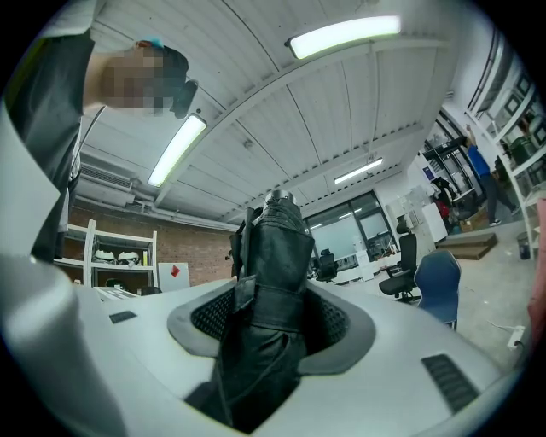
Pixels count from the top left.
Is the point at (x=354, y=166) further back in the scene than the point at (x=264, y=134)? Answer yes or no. Yes
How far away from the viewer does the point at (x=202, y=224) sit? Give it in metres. 3.06
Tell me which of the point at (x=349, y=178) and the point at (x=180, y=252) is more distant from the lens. point at (x=349, y=178)
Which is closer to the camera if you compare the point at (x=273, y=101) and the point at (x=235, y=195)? point at (x=273, y=101)
